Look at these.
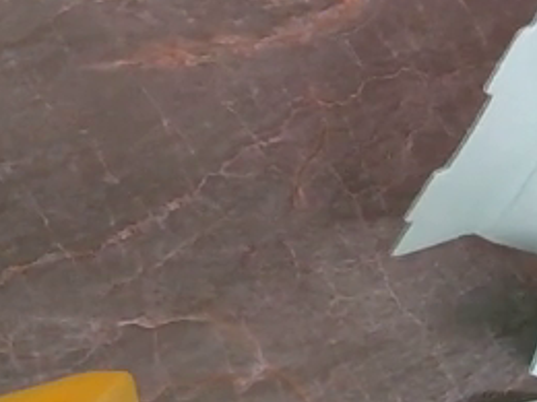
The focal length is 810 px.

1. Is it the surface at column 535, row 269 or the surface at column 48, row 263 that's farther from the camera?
the surface at column 535, row 269
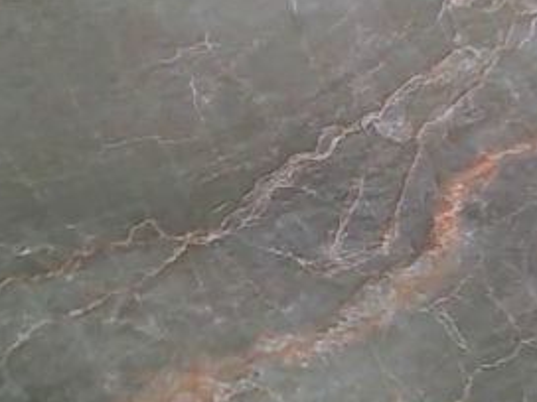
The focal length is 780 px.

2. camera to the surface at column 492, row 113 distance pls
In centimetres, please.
20.7 cm
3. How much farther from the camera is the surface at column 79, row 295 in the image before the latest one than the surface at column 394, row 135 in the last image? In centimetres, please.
3.5 cm
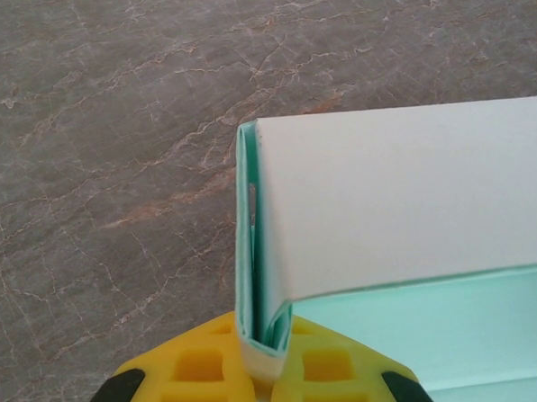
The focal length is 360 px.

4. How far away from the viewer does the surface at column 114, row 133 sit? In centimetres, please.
22.5 cm
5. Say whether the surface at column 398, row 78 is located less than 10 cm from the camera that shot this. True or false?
false
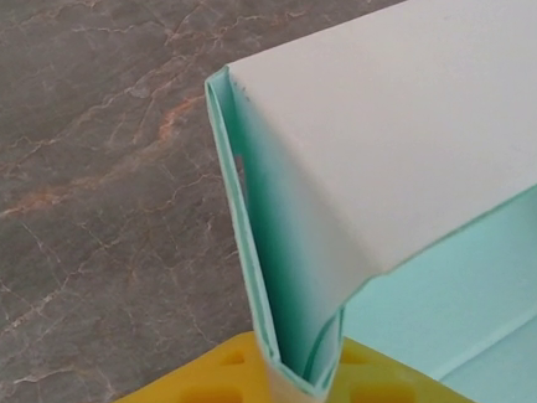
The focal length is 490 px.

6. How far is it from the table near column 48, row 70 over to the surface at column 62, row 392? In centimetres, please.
17.2 cm
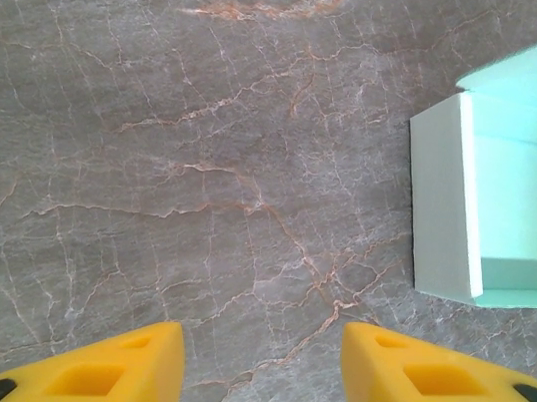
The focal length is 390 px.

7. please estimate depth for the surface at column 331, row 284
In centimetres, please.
20.4 cm
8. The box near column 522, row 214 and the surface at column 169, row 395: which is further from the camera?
the box near column 522, row 214
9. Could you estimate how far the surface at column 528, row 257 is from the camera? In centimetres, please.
25.6 cm
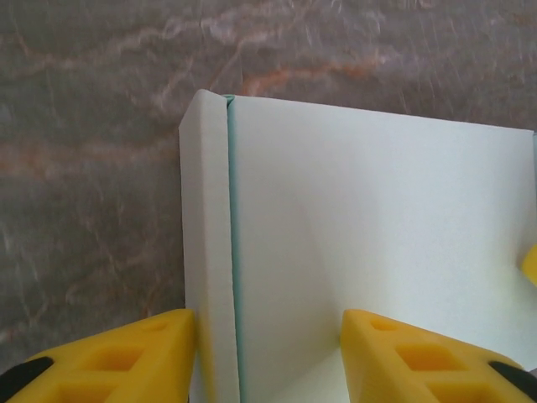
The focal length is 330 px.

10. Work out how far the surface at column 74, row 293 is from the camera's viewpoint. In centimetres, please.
10.2 cm
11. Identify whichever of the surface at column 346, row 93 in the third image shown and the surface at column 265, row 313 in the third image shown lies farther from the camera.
the surface at column 346, row 93 in the third image shown
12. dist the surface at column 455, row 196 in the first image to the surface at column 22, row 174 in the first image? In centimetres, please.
12.6 cm
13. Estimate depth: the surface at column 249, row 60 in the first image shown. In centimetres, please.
27.1 cm
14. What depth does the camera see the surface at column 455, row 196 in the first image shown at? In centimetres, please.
24.6 cm
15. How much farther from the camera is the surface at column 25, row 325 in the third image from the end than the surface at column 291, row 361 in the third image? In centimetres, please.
16.1 cm
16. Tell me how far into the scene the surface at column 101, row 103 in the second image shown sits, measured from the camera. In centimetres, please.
18.0 cm
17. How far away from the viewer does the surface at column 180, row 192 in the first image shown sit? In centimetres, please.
24.9 cm
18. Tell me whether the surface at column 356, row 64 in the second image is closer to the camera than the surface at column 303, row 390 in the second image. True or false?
false
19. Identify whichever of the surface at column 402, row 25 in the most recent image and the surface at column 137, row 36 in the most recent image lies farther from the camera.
the surface at column 402, row 25 in the most recent image
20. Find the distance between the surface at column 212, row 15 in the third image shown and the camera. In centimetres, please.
27.7 cm
